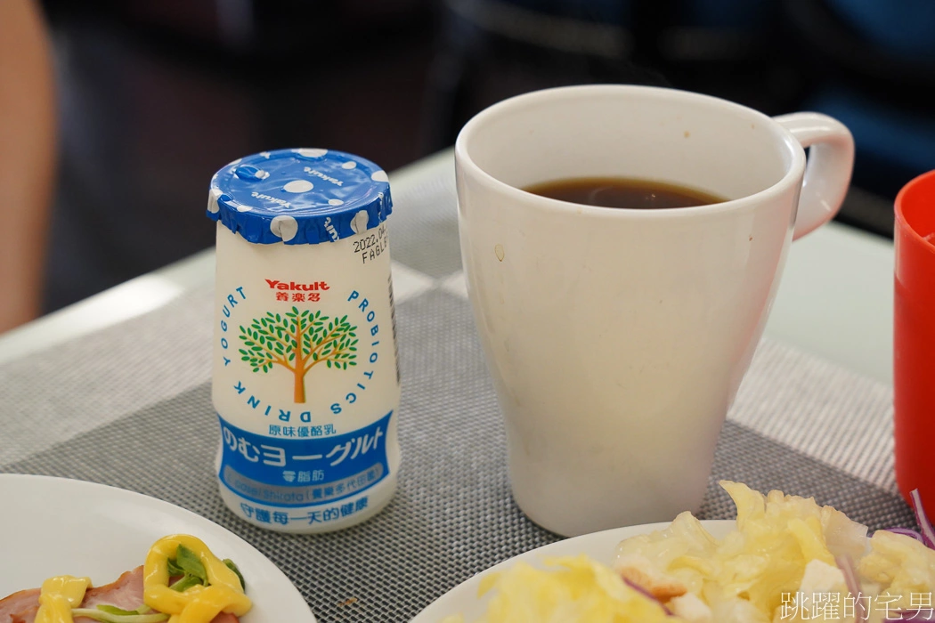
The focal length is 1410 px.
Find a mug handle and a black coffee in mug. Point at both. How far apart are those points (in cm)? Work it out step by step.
Mug handle: at (821, 167), depth ≈ 37.7 cm
Black coffee in mug: at (623, 192), depth ≈ 37.6 cm
Difference in the image plane ≈ 5.4 cm
Depth difference = 37.7 - 37.6 = 0.1 cm
Straight-line distance = √(difference in the image plane² + depth difference²) = √(5.4² + 0.1²) = 5.4 cm
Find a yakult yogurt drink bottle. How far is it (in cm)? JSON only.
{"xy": [303, 339], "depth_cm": 34.2}
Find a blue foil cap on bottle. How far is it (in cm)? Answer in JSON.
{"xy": [299, 197], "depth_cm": 34.0}
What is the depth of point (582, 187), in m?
0.376
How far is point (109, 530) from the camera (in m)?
0.335
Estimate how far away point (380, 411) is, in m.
0.360
